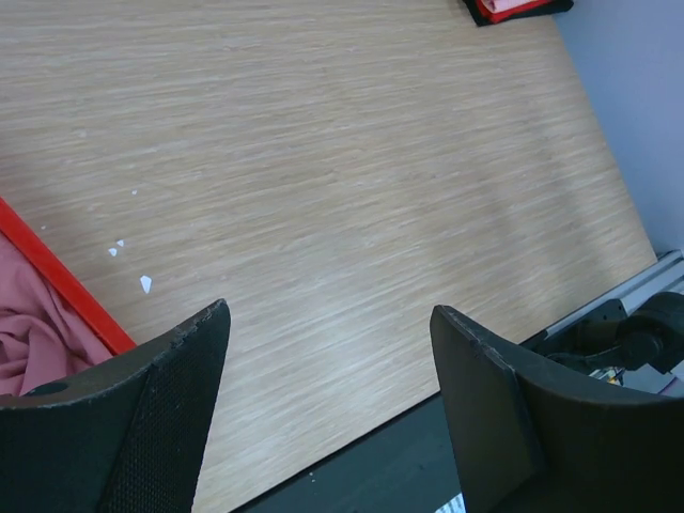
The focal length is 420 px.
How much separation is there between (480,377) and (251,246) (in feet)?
1.193

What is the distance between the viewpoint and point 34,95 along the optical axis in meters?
0.387

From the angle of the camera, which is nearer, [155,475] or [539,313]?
[155,475]

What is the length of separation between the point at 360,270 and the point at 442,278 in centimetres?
11.3

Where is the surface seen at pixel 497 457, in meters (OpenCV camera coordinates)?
(0.034, 0.044, 0.091)

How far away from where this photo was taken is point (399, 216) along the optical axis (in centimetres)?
51.7

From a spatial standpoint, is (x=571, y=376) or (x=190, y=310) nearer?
(x=571, y=376)

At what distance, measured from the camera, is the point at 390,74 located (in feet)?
1.828

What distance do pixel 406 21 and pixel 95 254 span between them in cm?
50.2

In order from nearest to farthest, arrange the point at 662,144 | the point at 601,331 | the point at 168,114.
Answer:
1. the point at 168,114
2. the point at 601,331
3. the point at 662,144

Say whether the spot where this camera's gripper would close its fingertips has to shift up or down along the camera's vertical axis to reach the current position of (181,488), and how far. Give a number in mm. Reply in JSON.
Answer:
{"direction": "down", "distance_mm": 37}

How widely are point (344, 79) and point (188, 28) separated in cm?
18.8

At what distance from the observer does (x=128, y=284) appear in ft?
1.264

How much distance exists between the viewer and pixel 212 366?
4.97 inches

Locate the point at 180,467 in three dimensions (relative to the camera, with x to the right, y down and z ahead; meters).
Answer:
(-0.039, 0.050, 0.100)

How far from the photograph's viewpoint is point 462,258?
54.2 cm

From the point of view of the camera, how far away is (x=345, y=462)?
1.401 feet

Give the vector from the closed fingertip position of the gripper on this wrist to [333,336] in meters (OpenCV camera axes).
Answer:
(-0.006, 0.065, 0.303)

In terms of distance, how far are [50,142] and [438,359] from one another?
41.4 cm

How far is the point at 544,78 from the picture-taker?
68.2 cm

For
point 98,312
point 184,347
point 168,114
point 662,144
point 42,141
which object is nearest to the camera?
point 184,347

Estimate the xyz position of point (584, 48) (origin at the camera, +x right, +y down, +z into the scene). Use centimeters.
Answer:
(43.1, -37.6, 74.2)

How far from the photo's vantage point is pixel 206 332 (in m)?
0.122

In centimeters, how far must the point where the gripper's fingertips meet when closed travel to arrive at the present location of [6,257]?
27.9

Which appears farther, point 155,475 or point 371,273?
point 371,273

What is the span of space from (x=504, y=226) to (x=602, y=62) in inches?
15.85

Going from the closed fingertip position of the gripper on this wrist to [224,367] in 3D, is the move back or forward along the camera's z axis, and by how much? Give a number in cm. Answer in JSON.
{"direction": "forward", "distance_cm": 25.4}
